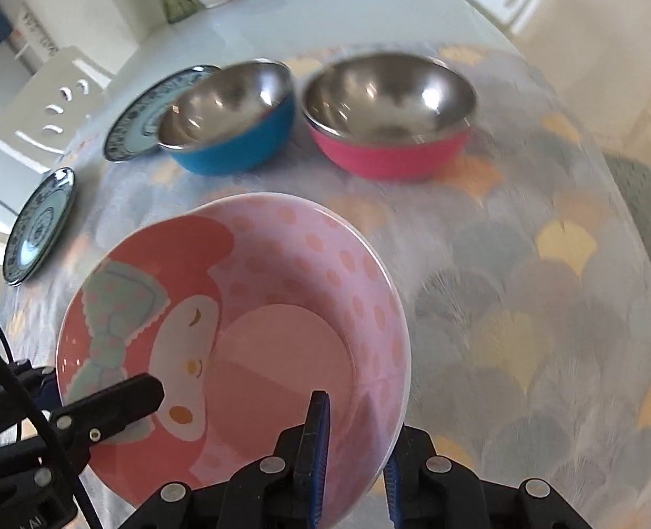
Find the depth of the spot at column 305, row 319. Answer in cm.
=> 16.2 centimetres
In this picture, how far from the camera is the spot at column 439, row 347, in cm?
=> 17.9 centimetres
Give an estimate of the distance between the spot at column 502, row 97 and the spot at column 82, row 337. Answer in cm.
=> 39.0 centimetres
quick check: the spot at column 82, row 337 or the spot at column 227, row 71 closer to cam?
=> The spot at column 82, row 337
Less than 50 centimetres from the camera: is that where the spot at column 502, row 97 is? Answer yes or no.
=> Yes
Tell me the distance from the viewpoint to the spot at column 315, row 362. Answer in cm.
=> 15.2 centimetres
